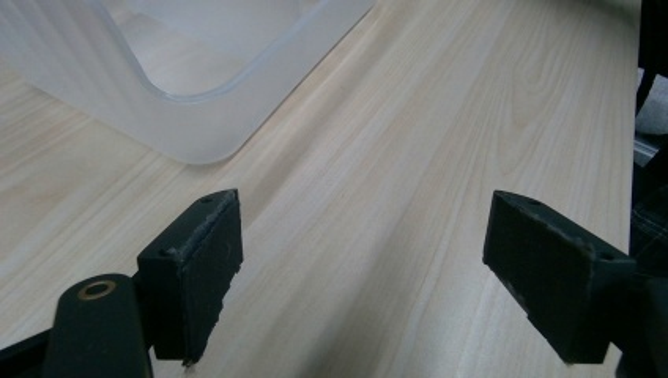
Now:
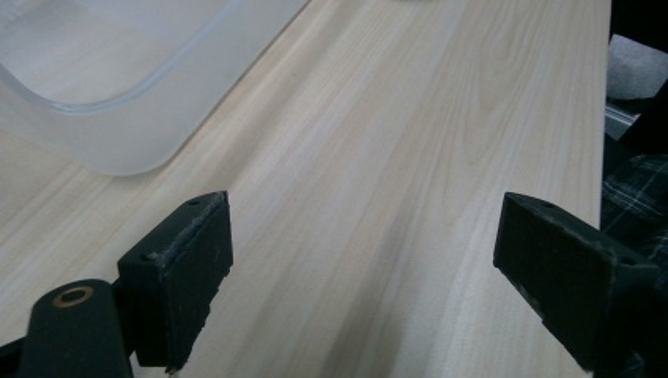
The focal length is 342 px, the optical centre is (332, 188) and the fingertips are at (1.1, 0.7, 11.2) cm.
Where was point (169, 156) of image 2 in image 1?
[234, 150]
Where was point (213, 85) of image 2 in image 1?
[276, 91]
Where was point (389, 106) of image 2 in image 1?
[428, 119]
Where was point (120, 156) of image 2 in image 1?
[199, 145]
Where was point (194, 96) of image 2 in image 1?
[262, 99]
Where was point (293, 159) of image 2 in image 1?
[341, 160]
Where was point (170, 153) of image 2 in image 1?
[235, 148]
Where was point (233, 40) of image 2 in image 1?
[297, 52]
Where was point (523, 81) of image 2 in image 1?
[554, 102]
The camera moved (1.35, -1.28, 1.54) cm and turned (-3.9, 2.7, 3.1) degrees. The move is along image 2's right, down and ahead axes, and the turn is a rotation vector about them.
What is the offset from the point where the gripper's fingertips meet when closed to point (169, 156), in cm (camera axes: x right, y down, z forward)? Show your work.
In image 1: (234, 150)
Lens distortion: small
With the camera's turn undone = (234, 150) rotated by (3.9, -2.7, -3.1) degrees = (213, 131)
Parallax in x = 213 - 169 = 44 px
Pixels from centre = 213 - 332 = -119 px
Depth = (focal length * move right - pixels from centre * move ahead) / parallax = (342 * 1.35 - (-119) * 1.54) / 44 = (461.7 - (-183.26)) / 44 = 644.96 / 44 = 14.7 cm
Right of the camera = (x - centre x) * depth / focal length = (169 - 332) * 14.7 / 342 = -7.0 cm
Down from the camera = (y - centre y) * depth / focal length = (156 - 188) * 14.7 / 342 = -1.4 cm
From the fingertips = (right, down, depth) - fingertips = (-7.0, -1.4, 14.7) - (1.1, 0.7, 11.2) = (-8.1, -2.1, 3.5) cm
Between the fingers? no
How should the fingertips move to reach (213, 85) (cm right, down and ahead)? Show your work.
In image 1: (276, 91)
Lens distortion: small
With the camera's turn undone = (276, 91) rotated by (3.9, -2.7, -3.1) degrees = (252, 68)
Parallax in x = 252 - 213 = 39 px
Pixels from centre = 252 - 332 = -80 px
Depth = (focal length * move right - pixels from centre * move ahead) / parallax = (342 * 1.35 - (-80) * 1.54) / 39 = (461.7 - (-123.2)) / 39 = 584.9 / 39 = 15.0 cm
Right of the camera = (x - centre x) * depth / focal length = (213 - 332) * 15.0 / 342 = -5.2 cm
Down from the camera = (y - centre y) * depth / focal length = (85 - 188) * 15.0 / 342 = -4.5 cm
From the fingertips = (right, down, depth) - fingertips = (-5.2, -4.5, 15.0) - (1.1, 0.7, 11.2) = (-6.3, -5.2, 3.8) cm
Between the fingers? no
